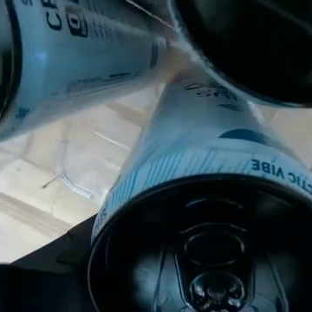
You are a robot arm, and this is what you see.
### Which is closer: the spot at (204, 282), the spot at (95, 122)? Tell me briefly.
That would be the spot at (204, 282).

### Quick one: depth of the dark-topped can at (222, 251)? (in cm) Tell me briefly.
It's about 6.7cm away.

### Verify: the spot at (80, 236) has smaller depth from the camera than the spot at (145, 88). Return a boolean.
true

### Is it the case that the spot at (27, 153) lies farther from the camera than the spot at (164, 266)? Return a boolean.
true

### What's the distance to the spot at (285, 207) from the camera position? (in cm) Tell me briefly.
The spot at (285, 207) sits about 6.1cm away.

